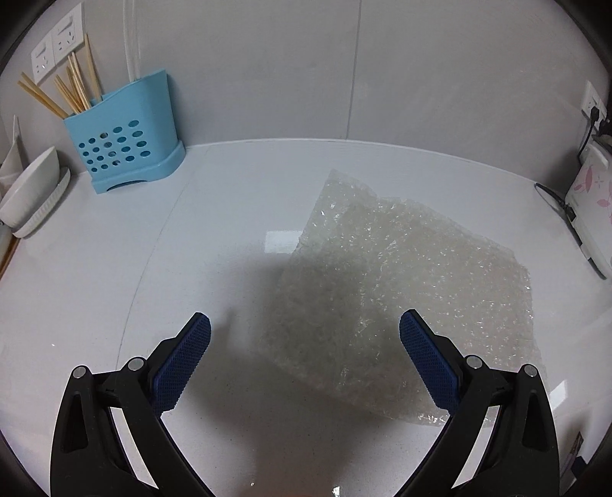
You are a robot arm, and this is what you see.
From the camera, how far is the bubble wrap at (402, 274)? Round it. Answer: It's 16 centimetres away.
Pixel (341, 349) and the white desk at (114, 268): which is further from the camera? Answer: That would be the white desk at (114, 268).
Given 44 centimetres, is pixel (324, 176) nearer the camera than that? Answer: yes
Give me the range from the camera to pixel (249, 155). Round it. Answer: It's 28 centimetres away.
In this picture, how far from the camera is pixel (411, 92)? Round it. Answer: The camera is 24 centimetres from pixel (411, 92).
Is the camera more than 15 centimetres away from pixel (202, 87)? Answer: yes
